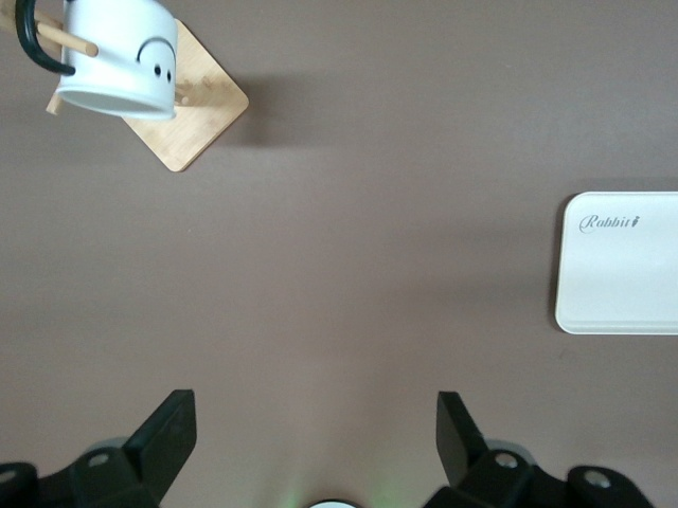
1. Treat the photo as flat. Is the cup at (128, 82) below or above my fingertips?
above
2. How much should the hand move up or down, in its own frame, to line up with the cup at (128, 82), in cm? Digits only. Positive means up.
19.1
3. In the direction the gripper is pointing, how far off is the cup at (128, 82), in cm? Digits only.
18.6
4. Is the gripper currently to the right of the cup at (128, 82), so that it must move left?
yep
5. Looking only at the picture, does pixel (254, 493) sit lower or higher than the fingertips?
lower
